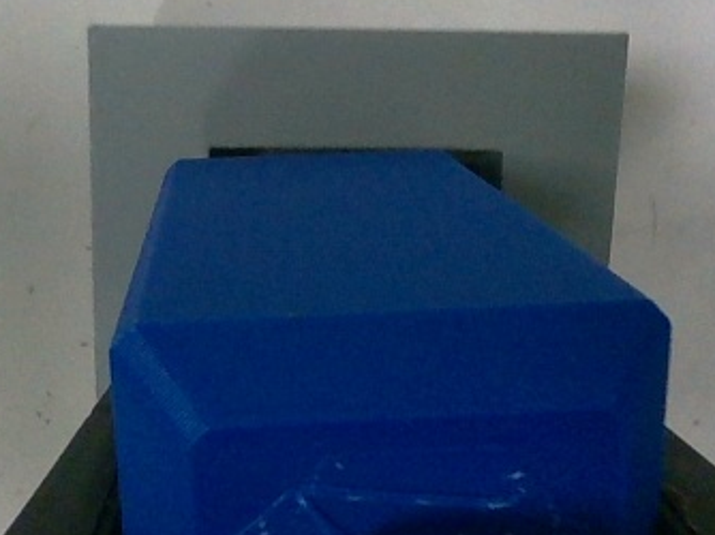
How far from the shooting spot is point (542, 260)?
0.083 meters

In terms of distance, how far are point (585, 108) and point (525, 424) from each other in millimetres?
88

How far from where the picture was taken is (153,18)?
20.5 cm

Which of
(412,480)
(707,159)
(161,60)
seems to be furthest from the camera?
(707,159)

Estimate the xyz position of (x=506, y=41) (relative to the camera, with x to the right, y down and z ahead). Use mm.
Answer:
(24, -36, 138)

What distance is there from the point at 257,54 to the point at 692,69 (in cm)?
14.1

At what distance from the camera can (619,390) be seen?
7.0 centimetres

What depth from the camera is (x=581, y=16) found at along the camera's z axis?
22.0 centimetres

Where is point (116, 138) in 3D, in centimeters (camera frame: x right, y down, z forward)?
(-4.0, -2.1, 13.6)

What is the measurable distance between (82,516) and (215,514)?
0.046ft

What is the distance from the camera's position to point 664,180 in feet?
0.771

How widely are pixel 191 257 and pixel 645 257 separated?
182 millimetres

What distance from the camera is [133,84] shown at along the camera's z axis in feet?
0.438

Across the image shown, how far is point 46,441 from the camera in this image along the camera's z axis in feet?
0.745

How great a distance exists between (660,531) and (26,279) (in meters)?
0.178

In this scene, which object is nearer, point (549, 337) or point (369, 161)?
point (549, 337)

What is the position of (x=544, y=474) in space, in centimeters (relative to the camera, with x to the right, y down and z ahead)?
(1.4, 1.6, 7.0)

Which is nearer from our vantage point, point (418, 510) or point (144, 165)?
point (418, 510)

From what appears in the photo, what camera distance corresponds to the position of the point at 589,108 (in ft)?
0.473

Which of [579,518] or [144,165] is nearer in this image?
[579,518]

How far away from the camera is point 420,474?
68mm

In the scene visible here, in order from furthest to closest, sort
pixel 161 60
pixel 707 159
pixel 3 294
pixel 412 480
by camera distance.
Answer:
pixel 707 159, pixel 3 294, pixel 161 60, pixel 412 480
